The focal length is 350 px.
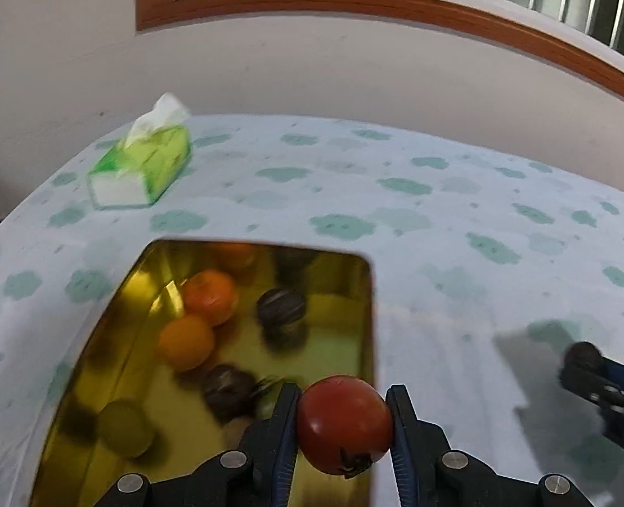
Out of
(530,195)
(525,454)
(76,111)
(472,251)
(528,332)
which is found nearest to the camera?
(525,454)

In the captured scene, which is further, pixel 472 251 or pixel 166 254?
pixel 472 251

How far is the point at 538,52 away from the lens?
0.581 metres

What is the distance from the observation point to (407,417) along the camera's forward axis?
0.289ft

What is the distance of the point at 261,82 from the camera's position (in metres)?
0.797

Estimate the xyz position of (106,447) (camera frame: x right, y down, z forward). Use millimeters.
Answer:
(-126, 108, 155)

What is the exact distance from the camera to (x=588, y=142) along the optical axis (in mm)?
668

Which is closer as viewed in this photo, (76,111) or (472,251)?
(472,251)

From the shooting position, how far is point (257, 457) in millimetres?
74

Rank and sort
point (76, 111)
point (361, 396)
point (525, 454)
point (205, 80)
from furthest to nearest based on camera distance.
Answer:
point (76, 111), point (205, 80), point (525, 454), point (361, 396)

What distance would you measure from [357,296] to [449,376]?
0.311ft

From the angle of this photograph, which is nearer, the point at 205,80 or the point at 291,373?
the point at 291,373

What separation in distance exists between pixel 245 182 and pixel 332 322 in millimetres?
242

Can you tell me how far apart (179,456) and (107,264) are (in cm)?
21.7

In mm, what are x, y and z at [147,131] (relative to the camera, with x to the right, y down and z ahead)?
(-217, -165, 400)

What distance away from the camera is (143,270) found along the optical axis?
0.799 feet

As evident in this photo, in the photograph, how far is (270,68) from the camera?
77.1cm

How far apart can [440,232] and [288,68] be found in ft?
2.055

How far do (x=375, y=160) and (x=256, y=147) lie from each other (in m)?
0.181

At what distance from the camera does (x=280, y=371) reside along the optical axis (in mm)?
226

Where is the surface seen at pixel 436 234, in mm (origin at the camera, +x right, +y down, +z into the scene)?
(134, -23, 356)

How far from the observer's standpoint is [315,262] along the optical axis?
0.255 metres

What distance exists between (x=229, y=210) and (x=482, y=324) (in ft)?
0.926
